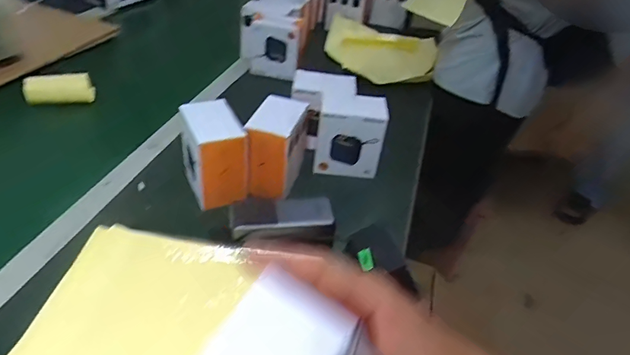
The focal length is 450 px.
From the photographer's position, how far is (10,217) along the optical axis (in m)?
0.709

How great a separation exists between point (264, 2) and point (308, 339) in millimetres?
865

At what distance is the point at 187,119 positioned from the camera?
587 mm

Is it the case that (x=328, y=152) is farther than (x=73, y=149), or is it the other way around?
(x=73, y=149)

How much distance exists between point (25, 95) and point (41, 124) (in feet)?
0.174

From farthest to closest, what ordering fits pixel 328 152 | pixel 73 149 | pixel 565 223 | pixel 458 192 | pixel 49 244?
pixel 565 223
pixel 458 192
pixel 73 149
pixel 328 152
pixel 49 244

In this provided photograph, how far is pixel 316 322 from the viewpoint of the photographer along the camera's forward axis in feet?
0.737

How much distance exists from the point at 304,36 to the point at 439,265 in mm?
1198

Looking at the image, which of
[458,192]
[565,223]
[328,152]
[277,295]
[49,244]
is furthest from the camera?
[565,223]

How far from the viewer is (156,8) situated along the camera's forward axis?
1.289 metres

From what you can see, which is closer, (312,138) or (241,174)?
(241,174)

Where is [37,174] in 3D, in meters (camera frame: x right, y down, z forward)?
(-0.454, -0.005, 0.729)

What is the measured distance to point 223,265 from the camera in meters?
0.526

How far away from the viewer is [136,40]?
4.098 ft

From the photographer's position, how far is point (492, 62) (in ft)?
2.964

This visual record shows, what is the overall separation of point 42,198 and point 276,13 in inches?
22.61

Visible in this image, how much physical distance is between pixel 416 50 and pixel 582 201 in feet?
3.575

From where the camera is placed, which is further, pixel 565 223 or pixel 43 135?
pixel 565 223

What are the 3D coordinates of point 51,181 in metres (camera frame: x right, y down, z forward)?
(-0.436, 0.006, 0.736)

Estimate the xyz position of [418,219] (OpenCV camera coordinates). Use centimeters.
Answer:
(41.9, 16.9, 180.3)

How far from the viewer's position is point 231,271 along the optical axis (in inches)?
20.58

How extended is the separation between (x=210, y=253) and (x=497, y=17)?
2.277ft

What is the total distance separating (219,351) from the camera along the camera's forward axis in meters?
0.244
